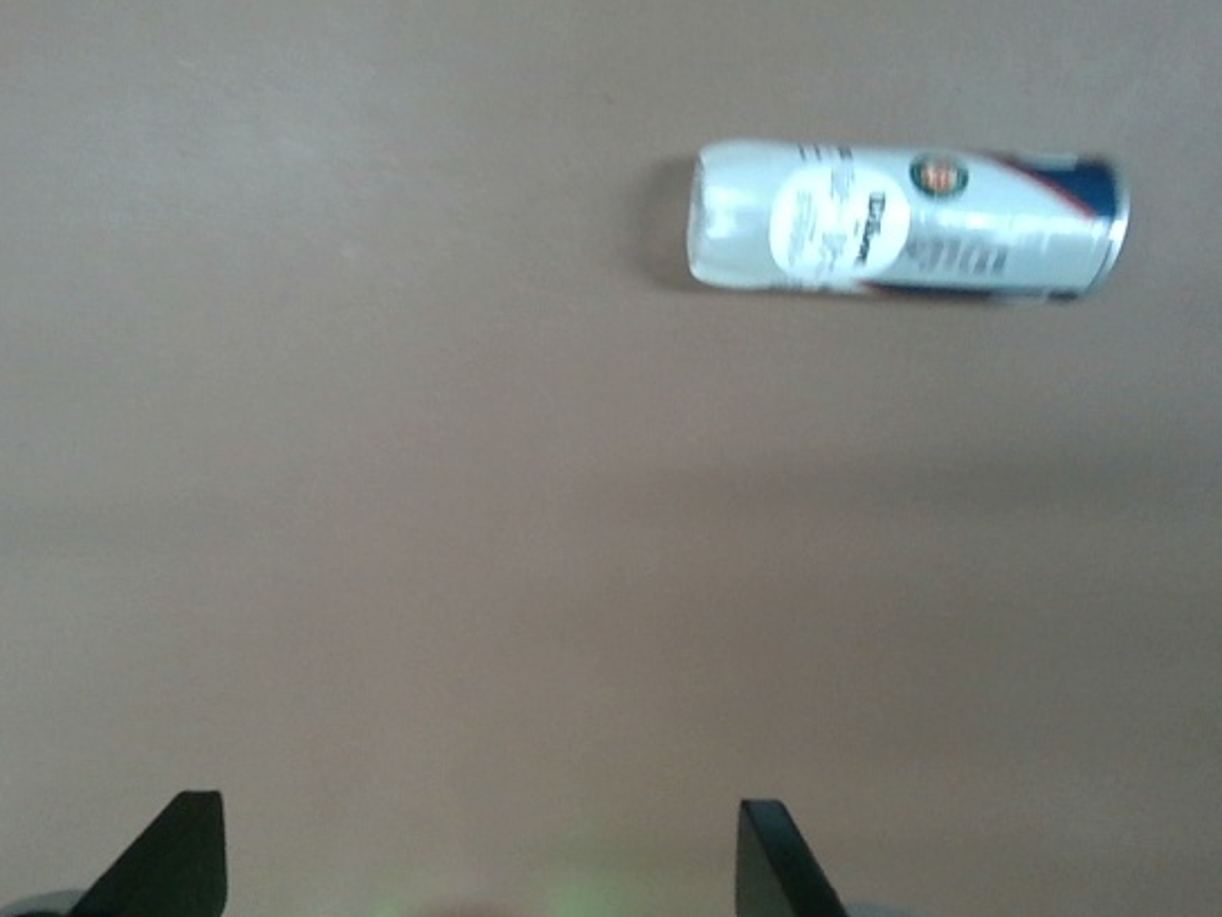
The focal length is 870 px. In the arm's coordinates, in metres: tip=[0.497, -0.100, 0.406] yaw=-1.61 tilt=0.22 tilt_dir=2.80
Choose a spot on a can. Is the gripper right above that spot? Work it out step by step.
Can: at (787, 216)
Spot straight below the gripper: (562, 427)
Offset right in the picture ≈ 0.117 m
Offset up in the picture ≈ 0.124 m
Picture right, in the arm's axes = (cos(yaw), sin(yaw)) = (cos(-1.61), sin(-1.61)) = (-0.039, -0.999)
Picture up, in the arm's axes = (-sin(yaw), cos(yaw)) = (0.999, -0.039)
Move = offset right · picture right + offset up · picture up = 0.117 · (-0.039, -0.999) + 0.124 · (0.999, -0.039) = (0.119, -0.122) m
Target = tip + move = (0.497, -0.100) + (0.119, -0.122) = (0.616, -0.222) m
Length of the move = √(0.119² + (-0.122)²) = 0.170 m
Lined up (within 0.02 m)? 0.170 ≥ 0.02, so no
